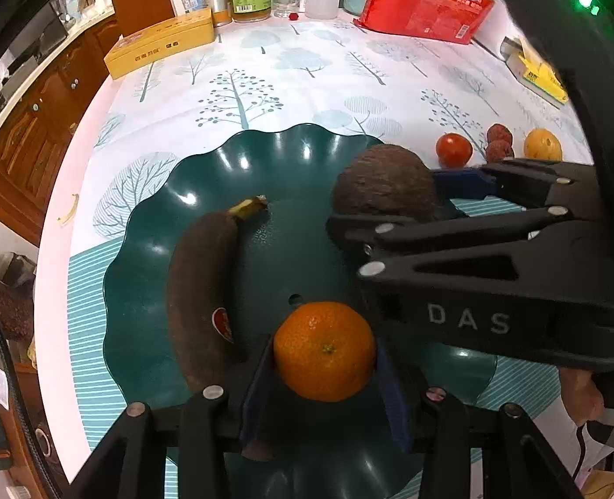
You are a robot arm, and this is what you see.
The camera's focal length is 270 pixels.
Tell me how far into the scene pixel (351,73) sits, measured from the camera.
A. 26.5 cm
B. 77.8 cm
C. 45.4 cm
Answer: A
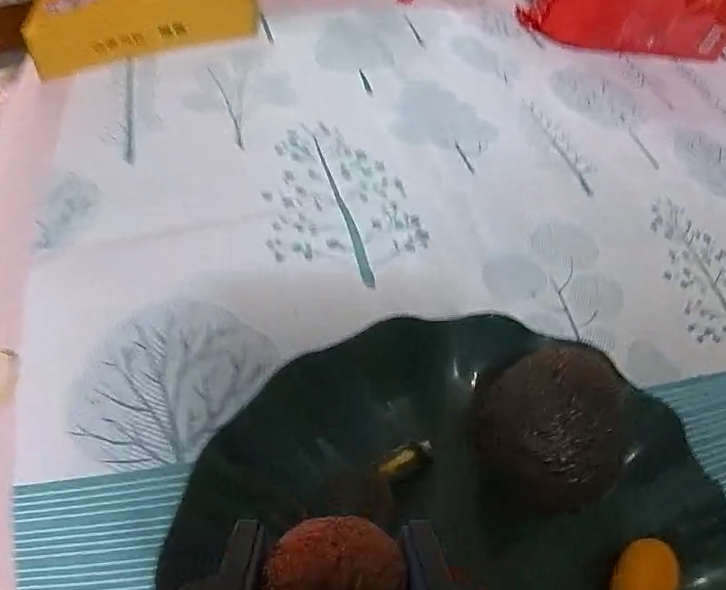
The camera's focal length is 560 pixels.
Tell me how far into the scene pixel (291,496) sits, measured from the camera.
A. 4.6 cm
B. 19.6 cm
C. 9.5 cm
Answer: B
